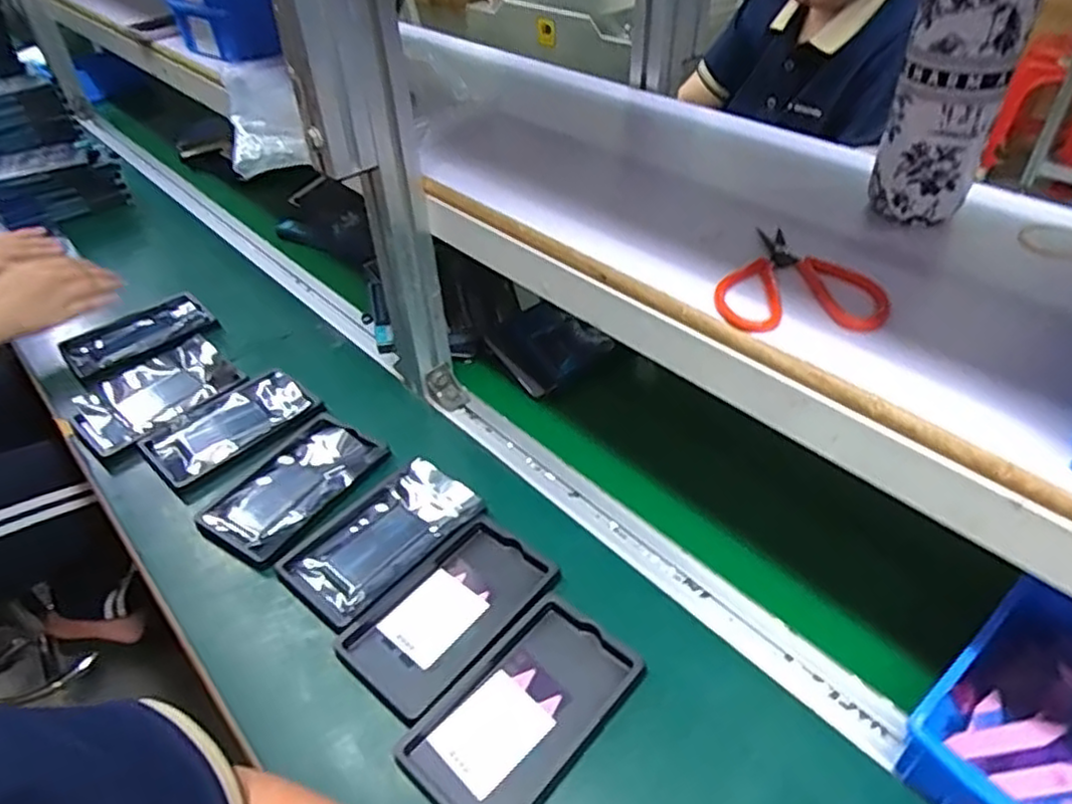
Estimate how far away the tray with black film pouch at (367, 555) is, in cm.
60.2
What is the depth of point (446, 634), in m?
0.542
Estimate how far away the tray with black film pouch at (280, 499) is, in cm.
65.2
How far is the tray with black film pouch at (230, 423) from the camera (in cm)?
71.5
